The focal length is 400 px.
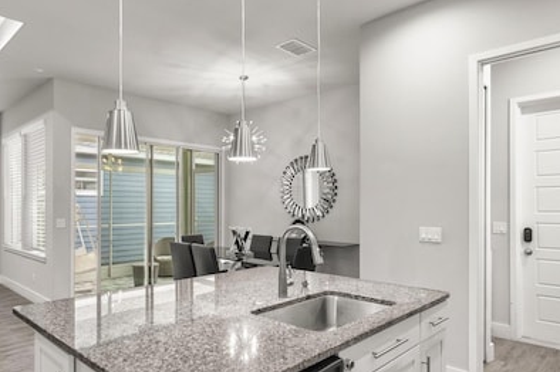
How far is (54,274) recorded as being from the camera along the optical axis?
4578mm

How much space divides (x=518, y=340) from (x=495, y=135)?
2042 mm

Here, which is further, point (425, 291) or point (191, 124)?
point (191, 124)

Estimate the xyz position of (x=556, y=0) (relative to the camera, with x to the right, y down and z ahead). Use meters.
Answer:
(1.69, -1.15, 2.84)

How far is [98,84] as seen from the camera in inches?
200

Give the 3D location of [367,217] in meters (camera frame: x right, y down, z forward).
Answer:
(0.72, 0.28, 3.57)

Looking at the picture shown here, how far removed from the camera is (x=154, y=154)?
5.99 m

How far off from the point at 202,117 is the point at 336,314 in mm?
5048

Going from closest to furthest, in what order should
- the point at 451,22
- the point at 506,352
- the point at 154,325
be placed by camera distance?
1. the point at 154,325
2. the point at 451,22
3. the point at 506,352

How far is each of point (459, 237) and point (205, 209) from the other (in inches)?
174

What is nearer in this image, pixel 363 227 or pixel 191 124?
pixel 363 227

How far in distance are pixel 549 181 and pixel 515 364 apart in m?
1.77

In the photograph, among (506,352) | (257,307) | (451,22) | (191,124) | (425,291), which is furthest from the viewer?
(191,124)

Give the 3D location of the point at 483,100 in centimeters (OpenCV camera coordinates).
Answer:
(151, -64, 333)

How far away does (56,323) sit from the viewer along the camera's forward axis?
4.80 ft

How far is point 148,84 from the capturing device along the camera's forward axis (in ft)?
17.0

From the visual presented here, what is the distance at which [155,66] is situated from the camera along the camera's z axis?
4.51m

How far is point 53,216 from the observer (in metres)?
4.62

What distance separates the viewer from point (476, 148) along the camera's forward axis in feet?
10.1

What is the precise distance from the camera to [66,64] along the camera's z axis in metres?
4.29

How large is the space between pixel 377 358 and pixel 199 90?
463cm

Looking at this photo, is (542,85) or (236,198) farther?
(236,198)

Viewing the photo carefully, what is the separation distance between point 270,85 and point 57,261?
358 cm
